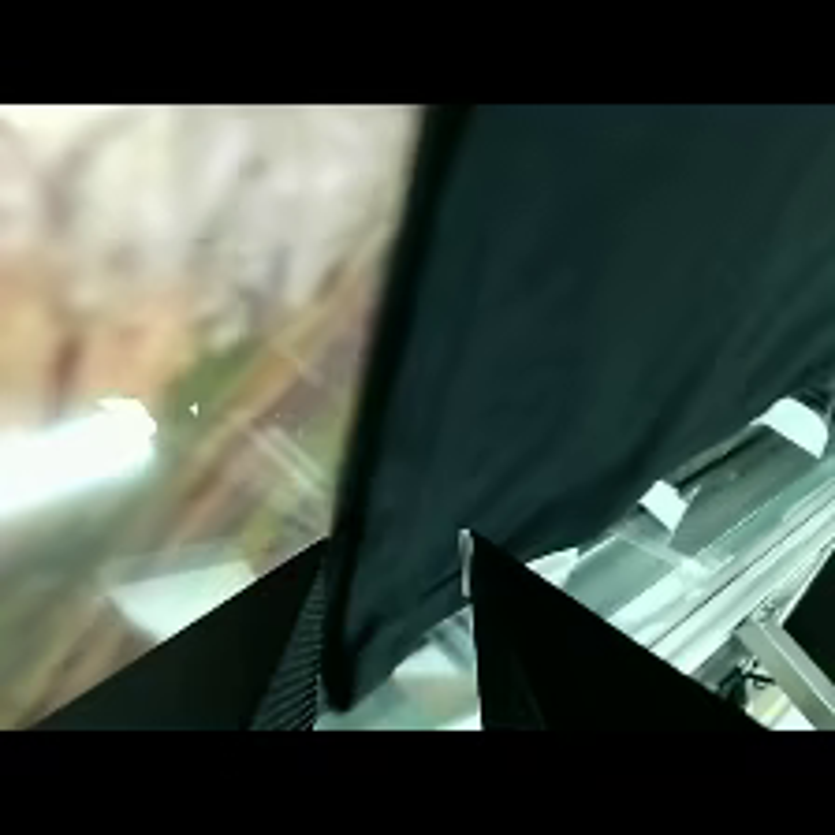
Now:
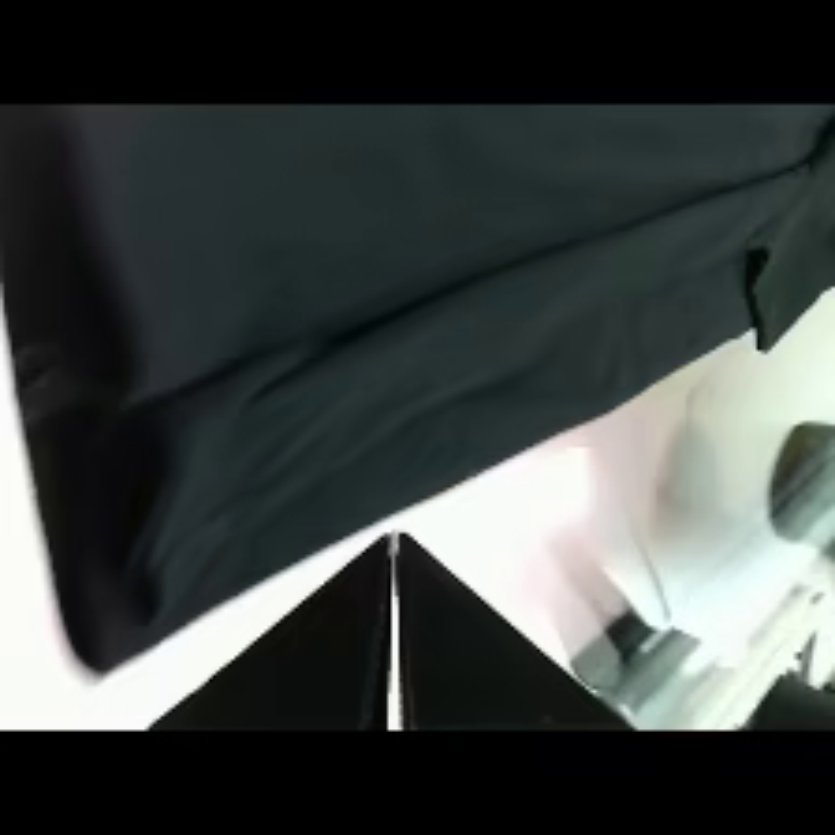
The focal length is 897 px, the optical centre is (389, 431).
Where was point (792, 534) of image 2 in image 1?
out of view
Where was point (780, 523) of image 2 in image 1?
out of view
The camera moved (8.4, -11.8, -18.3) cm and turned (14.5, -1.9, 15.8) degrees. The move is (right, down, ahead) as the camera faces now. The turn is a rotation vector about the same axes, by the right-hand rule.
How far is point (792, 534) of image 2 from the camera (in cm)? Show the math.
Same point in image 1: out of view, so can't triangulate
Depth ≈ 84.9 cm
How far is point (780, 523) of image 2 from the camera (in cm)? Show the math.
Same point in image 1: out of view, so can't triangulate
Depth ≈ 82.8 cm
